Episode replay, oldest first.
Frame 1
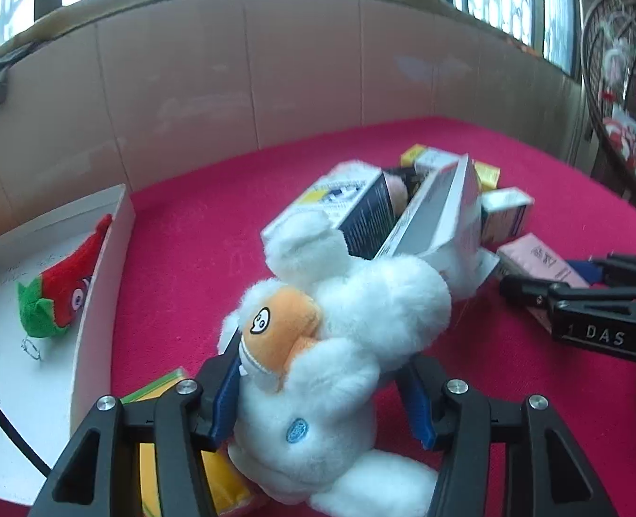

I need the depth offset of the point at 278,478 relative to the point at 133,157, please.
-23.9cm
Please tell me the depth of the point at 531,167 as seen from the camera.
35.1cm
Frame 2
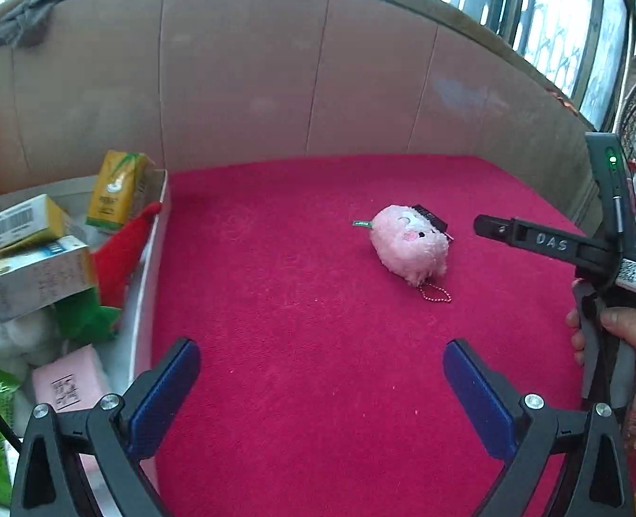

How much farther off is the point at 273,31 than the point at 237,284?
4.5cm
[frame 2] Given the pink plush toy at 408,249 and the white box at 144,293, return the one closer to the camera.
the white box
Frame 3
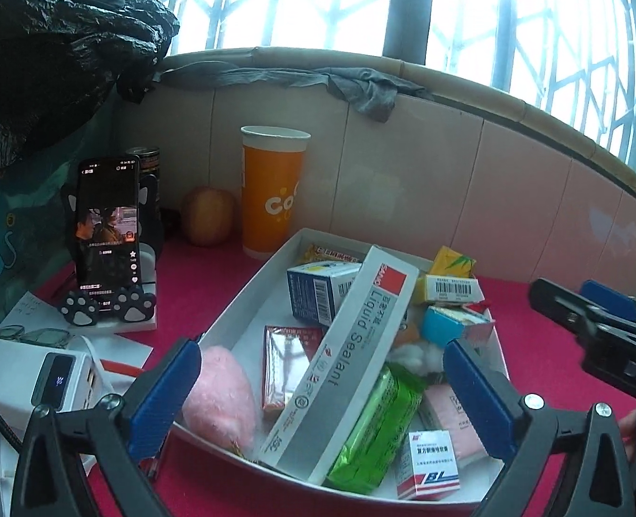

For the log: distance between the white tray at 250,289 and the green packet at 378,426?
17.5cm
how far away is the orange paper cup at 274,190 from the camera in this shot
33.5cm
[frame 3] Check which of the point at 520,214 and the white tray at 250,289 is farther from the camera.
the point at 520,214
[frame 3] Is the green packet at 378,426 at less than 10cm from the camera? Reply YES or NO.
NO
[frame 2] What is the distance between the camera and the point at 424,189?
38.2cm
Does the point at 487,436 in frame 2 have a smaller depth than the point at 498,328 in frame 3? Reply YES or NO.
YES
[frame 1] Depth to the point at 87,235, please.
25.2cm
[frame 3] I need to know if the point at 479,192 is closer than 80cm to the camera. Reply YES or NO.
YES
